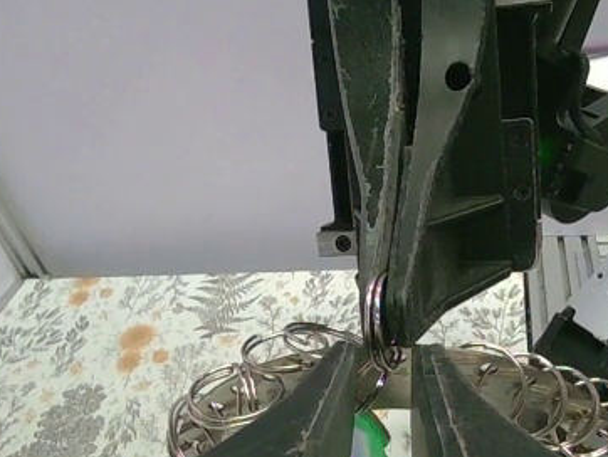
- At what distance from the camera does the spot at (471, 222) appear?
- Around 20.2 cm
- How far away does the spot at (61, 444) sit from the point where this was shot?
- Around 72.5 cm
- what depth is the spot at (427, 288) at
- Around 16.6 cm
- Which one is more distant from the lens: the spot at (529, 93) or the spot at (73, 279)?
- The spot at (73, 279)
